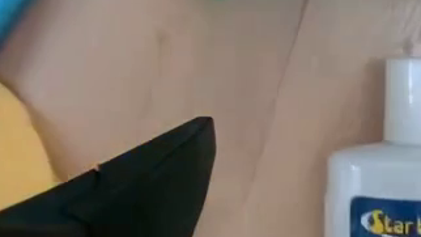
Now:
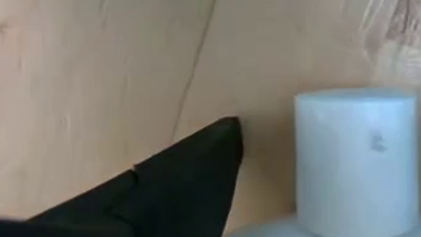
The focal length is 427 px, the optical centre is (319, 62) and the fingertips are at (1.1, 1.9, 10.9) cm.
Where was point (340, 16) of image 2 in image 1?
[386, 26]
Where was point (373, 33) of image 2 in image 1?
[408, 38]
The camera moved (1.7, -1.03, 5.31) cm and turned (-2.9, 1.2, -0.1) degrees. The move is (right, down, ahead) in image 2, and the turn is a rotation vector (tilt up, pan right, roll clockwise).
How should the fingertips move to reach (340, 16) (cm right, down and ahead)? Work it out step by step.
Same point in image 1: (386, 26)
Lens distortion: small
Corrected for the turn = (386, 26) rotated by (2.9, -1.2, 0.1) degrees = (377, 4)
Parallax in x = 377 - 340 = 37 px
Pixels from centre = 377 - 319 = 58 px
Depth = (focal length * move right - pixels from centre * move ahead) / parallax = (427 * 1.7 - 58 * 5.31) / 37 = (725.9 - 307.98) / 37 = 417.92 / 37 = 11.3 cm
Right of the camera = (x - centre x) * depth / focal length = (340 - 319) * 11.3 / 427 = 0.6 cm
Down from the camera = (y - centre y) * depth / focal length = (16 - 62) * 11.3 / 427 = -1.2 cm
Offset = (right, down, depth) - fingertips = (0.6, -1.2, 11.3) - (1.1, 1.9, 10.9) = (-0.5, -3.1, 0.4) cm
Between the fingers? no
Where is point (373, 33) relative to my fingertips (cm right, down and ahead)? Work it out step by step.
Same point in image 1: (408, 38)
Lens distortion: small
Corrected for the turn = (408, 38) rotated by (2.9, -1.2, 0.1) degrees = (399, 17)
Parallax in x = 399 - 373 = 26 px
Pixels from centre = 399 - 319 = 80 px
Depth = (focal length * move right - pixels from centre * move ahead) / parallax = (427 * 1.7 - 80 * 5.31) / 26 = (725.9 - 424.8) / 26 = 301.1 / 26 = 11.6 cm
Right of the camera = (x - centre x) * depth / focal length = (373 - 319) * 11.6 / 427 = 1.5 cm
Down from the camera = (y - centre y) * depth / focal length = (33 - 62) * 11.6 / 427 = -0.8 cm
Offset = (right, down, depth) - fingertips = (1.5, -0.8, 11.6) - (1.1, 1.9, 10.9) = (0.4, -2.7, 0.7) cm
Between the fingers? no
